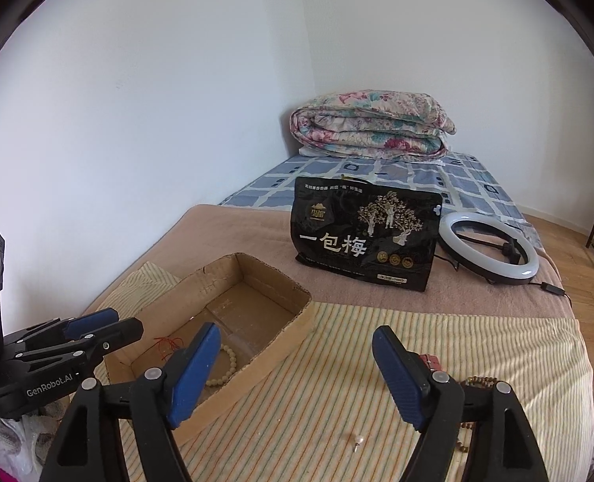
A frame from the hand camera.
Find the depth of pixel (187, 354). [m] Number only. 0.082
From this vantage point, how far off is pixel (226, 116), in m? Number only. 0.743
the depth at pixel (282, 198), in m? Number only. 0.712
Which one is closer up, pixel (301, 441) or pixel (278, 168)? pixel (301, 441)
